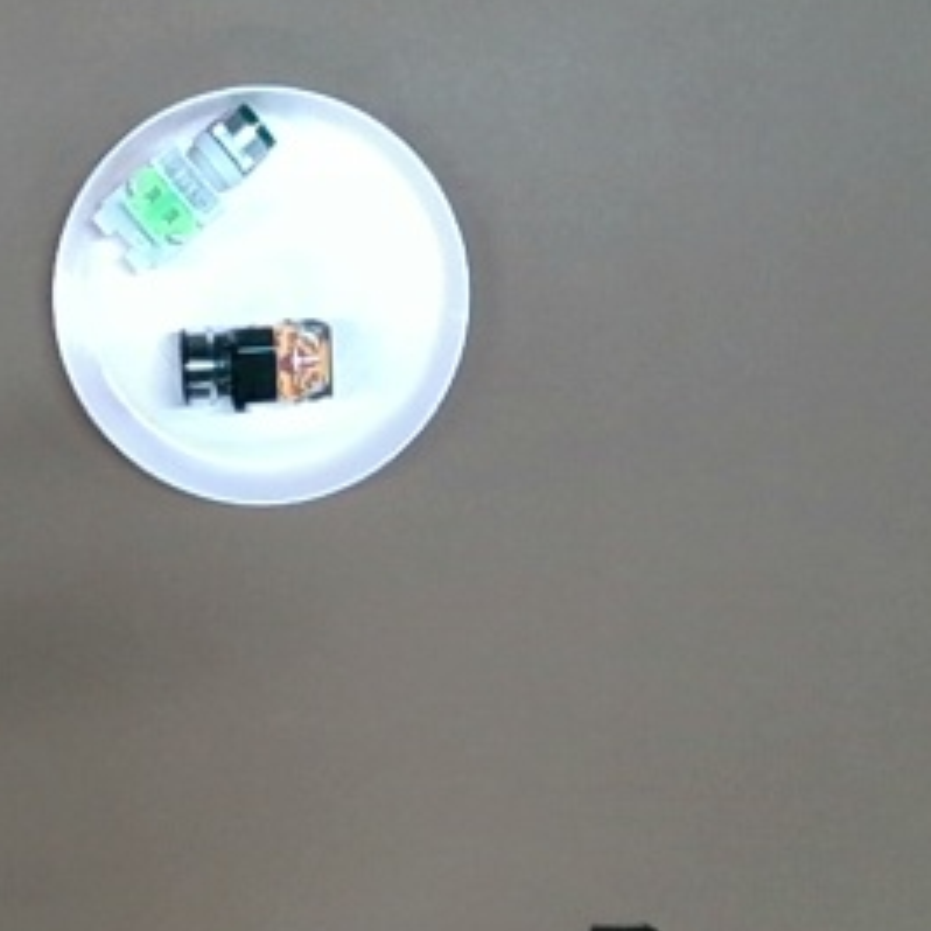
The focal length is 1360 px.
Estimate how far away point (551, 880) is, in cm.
67.4
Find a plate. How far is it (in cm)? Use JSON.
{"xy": [344, 232], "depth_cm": 60.9}
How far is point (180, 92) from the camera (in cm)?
60.2
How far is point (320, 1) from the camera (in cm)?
59.9
